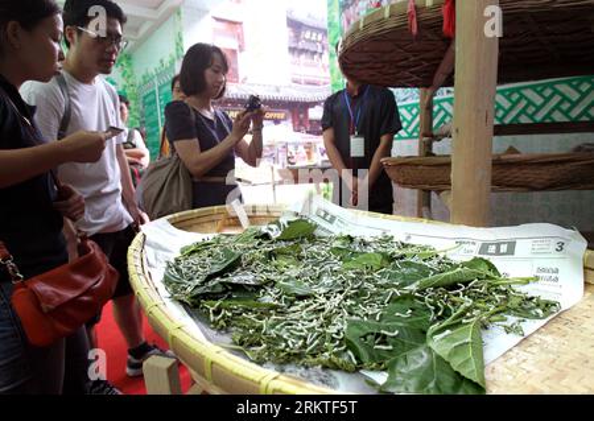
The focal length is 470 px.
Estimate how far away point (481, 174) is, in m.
1.304
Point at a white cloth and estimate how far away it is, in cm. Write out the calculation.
Location: (86, 118)
Edges: (64, 71), (114, 231)
Size in the image = √((114 - 64)² + (231 - 71)²) = 168 px
Physical size ≈ 60.4 cm
Distance = focal length × physical size / size in the image = 470 × 60.4 / 168 = 169.0 cm
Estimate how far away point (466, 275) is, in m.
1.082
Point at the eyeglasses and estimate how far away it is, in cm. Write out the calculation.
Location: (107, 38)
Edges: (77, 28), (126, 45)
Size in the image = √((126 - 77)² + (45 - 28)²) = 52 px
Physical size ≈ 18.6 cm
Distance = focal length × physical size / size in the image = 470 × 18.6 / 52 = 168.1 cm
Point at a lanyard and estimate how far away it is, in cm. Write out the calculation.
Location: (358, 111)
Edges: (351, 133), (366, 87)
Size in the image = √((366 - 351)² + (133 - 87)²) = 48 px
Physical size ≈ 26.4 cm
Distance = focal length × physical size / size in the image = 470 × 26.4 / 48 = 258.5 cm
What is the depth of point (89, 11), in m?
1.598
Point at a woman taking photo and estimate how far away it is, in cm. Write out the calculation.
Location: (210, 127)
Edges: (198, 44), (221, 203)
Size in the image = √((221 - 198)² + (203 - 44)²) = 161 px
Physical size ≈ 67.1 cm
Distance = focal length × physical size / size in the image = 470 × 67.1 / 161 = 195.9 cm
